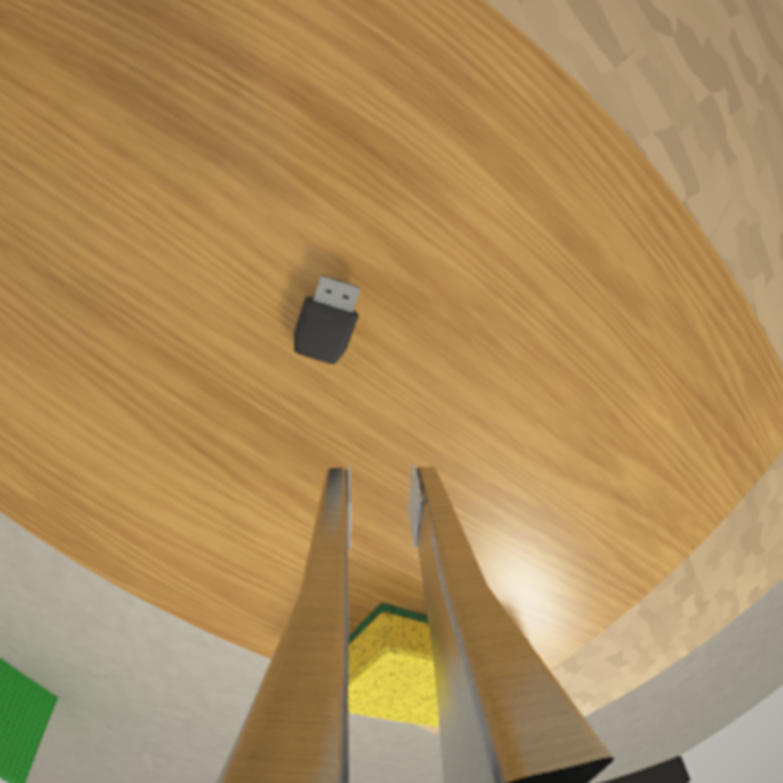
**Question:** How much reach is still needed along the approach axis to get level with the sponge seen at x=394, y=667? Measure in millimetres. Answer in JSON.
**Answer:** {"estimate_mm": 20}

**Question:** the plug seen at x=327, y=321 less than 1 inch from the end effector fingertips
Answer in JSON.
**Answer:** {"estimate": false}

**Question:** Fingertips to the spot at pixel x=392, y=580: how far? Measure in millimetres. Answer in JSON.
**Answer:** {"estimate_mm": 114}

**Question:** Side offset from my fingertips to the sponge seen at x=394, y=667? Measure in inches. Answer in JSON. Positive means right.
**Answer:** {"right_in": 0.6}

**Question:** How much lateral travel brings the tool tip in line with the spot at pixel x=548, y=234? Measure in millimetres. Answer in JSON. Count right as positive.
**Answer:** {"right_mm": 64}

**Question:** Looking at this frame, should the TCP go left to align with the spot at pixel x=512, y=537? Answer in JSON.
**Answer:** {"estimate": false}

